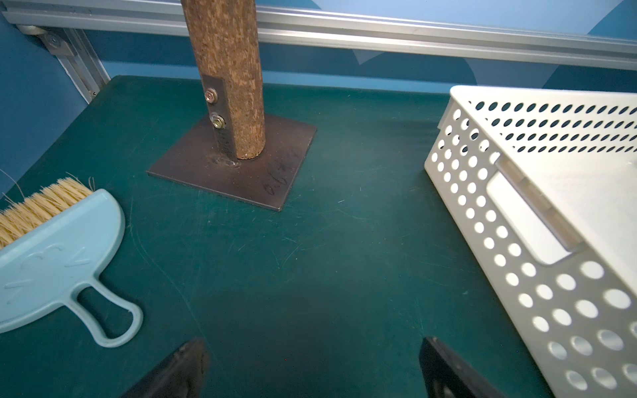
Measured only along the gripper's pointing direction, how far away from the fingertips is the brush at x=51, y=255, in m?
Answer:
0.068
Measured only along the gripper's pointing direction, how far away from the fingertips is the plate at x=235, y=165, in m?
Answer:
0.168
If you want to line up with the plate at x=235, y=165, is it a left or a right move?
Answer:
left
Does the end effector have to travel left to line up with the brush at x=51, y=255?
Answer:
Yes.
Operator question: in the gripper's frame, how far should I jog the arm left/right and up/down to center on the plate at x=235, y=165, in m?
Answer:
left: 0.083, then up: 0.027
